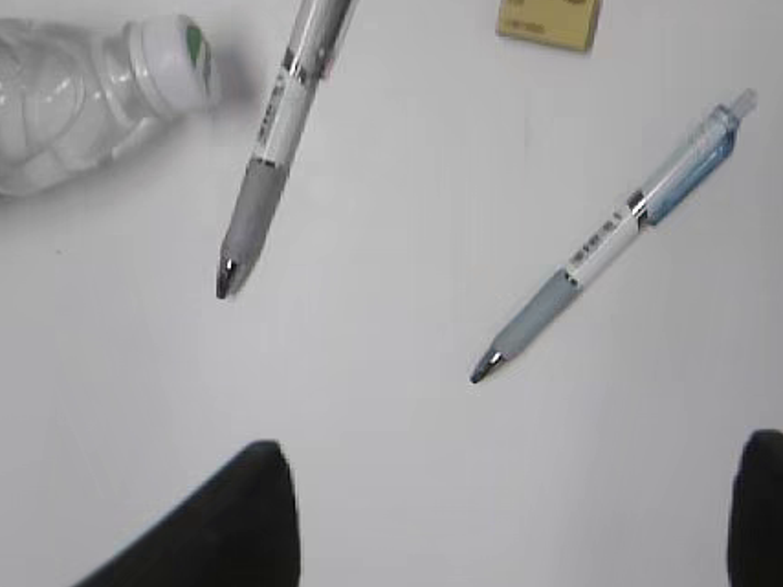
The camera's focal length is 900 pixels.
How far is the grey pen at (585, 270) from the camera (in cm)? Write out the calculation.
True size ≈ 14.4 cm
Edge pixels: (476, 382), (756, 96)
Size in pixels = √((756 - 476)² + (382 - 96)²) = 400 px
Depth = focal length · true size / size in pixels = 900 · 14.4 / 400 = 32.4 cm
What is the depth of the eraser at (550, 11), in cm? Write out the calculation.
True size ≈ 3.4 cm
Edge pixels: (500, 1), (597, 21)
Size in pixels = √((597 - 500)² + (21 - 1)²) = 99 px
Depth = focal length · true size / size in pixels = 900 · 3.4 / 99 = 30.9 cm
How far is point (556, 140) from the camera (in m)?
0.327
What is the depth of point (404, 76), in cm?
32.3
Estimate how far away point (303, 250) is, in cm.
33.4
